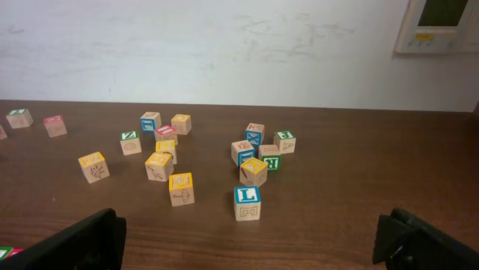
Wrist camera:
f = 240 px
Is the plain wooden block located at [182, 119] more than 2 centimeters in width? Write 1 for yes and 0 for no.
1
Seen from the camera, does the plain wooden block located at [182, 119] appear farther or closer than the cube located at [247, 193]?
farther
In the image, should the cube located at [247, 193] move up or down to reach the plain wooden block located at [182, 119]?
up
Does the cube located at [247, 193] measure less than 2 centimeters in width? Write 1 for yes and 0 for no.
0
